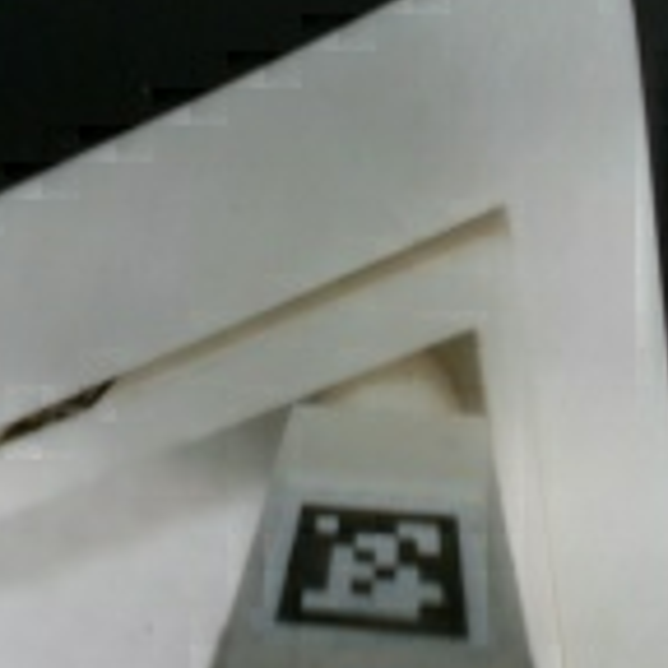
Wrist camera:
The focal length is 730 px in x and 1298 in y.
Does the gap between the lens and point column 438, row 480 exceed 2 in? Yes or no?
yes
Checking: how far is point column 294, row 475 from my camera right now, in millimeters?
107 mm from the camera.
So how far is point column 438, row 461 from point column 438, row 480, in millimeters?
~4 mm
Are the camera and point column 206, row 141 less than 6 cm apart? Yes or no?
no
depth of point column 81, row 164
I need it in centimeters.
It's 11.4 cm away.
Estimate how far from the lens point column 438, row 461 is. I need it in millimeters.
Close to 109 mm.
